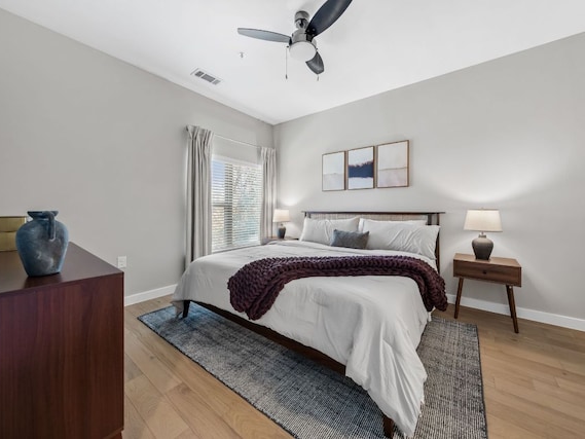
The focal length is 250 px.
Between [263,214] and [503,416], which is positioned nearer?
[503,416]

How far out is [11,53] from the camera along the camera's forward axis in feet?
7.12

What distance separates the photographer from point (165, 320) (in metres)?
2.48

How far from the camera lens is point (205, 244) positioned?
3482mm

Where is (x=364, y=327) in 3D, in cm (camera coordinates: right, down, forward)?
(38, 57, 130)

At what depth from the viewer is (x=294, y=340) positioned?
1.65 m

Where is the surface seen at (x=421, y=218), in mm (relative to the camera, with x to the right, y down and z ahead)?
(1608, -14, 3044)

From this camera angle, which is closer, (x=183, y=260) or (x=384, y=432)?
(x=384, y=432)

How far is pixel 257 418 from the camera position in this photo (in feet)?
4.53

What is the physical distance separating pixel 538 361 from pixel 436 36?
2898 millimetres

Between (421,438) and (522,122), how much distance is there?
304 cm

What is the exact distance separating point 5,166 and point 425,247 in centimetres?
401

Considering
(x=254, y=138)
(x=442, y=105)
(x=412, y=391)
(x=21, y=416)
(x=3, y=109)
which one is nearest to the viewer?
(x=21, y=416)

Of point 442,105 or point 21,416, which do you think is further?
point 442,105

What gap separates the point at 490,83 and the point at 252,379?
12.2 ft

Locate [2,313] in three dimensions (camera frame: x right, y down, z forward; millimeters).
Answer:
(-849, 274, 738)

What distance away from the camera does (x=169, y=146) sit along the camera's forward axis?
10.5ft

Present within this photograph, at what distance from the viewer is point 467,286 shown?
285 cm

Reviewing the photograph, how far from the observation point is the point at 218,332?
227 centimetres

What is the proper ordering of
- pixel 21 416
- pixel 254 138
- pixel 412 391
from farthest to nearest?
pixel 254 138 → pixel 412 391 → pixel 21 416

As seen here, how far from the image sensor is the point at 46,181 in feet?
7.69

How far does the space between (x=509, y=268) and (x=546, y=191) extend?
912 mm

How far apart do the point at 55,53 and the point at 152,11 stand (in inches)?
44.1
